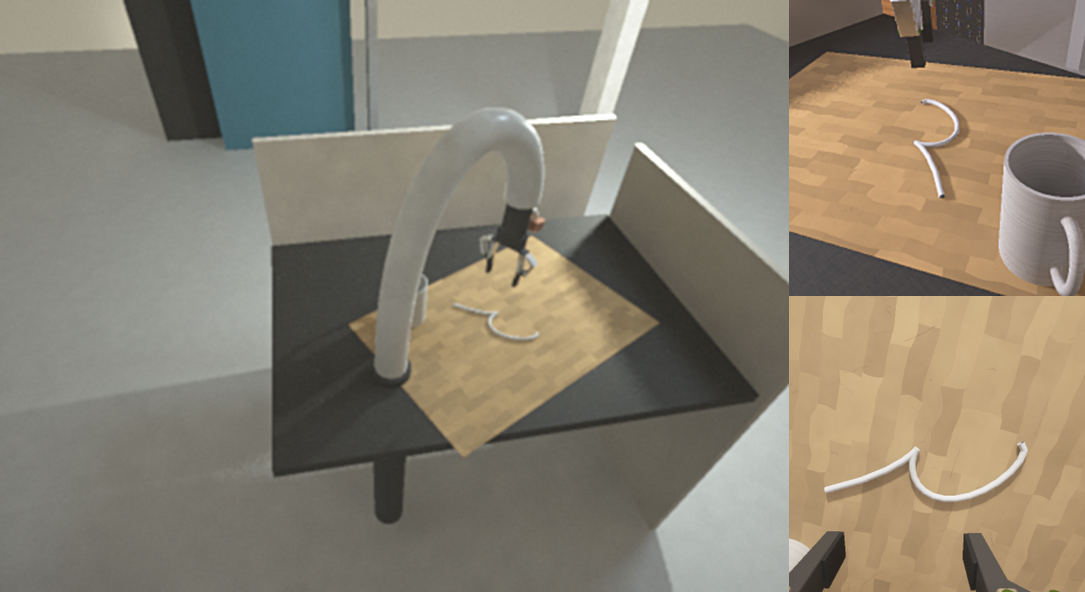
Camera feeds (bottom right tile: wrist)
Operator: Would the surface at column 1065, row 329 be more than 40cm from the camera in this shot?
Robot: No.
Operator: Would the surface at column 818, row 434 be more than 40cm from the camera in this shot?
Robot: No.
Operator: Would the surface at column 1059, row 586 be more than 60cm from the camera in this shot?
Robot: No.
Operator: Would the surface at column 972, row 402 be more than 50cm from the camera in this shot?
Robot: No.
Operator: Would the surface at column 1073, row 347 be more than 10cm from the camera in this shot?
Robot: Yes.
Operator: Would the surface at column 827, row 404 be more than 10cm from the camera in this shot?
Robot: Yes.
